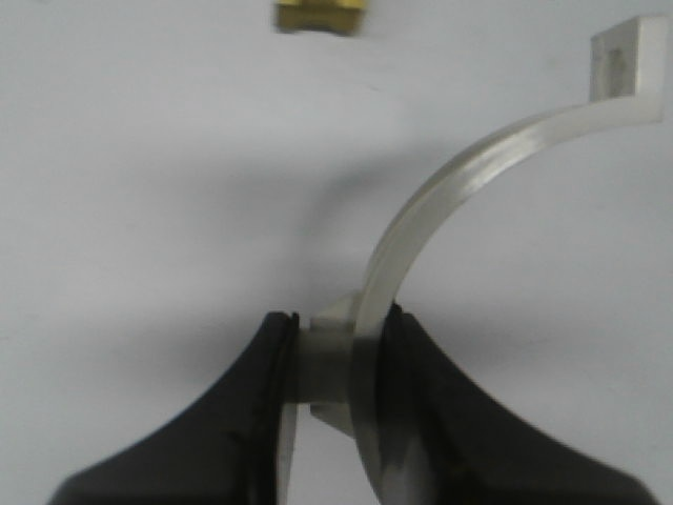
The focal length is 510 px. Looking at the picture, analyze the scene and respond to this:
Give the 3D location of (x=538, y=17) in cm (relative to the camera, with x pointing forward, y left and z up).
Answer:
(23.5, -9.1, 9.6)

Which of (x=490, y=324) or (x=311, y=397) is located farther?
(x=490, y=324)

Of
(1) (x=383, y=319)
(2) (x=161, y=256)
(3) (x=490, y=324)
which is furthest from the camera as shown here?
(3) (x=490, y=324)

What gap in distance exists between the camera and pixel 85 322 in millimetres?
208

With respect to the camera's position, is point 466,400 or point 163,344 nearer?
point 466,400

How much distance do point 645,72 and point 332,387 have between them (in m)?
0.101

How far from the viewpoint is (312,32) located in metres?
0.220

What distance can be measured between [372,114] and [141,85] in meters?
0.096

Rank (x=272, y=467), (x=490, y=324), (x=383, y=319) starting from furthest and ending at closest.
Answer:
(x=490, y=324) → (x=383, y=319) → (x=272, y=467)

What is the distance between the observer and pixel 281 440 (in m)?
0.092

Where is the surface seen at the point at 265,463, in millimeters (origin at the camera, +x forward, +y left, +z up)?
(73, 10, -33)

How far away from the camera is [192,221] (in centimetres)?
21.3

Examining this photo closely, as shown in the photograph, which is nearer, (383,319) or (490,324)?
(383,319)

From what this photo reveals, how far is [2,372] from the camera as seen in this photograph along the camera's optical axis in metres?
0.203

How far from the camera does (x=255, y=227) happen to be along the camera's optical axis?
21.7 centimetres

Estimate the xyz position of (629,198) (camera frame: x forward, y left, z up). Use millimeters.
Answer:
(242, -136, 14)

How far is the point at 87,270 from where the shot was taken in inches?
8.17

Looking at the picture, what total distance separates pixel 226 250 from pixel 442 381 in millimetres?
143

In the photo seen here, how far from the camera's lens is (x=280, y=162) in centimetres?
21.8

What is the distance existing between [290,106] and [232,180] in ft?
0.130

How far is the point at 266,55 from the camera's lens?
0.217 m

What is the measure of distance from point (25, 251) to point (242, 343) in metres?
0.092

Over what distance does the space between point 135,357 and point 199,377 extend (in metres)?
0.027
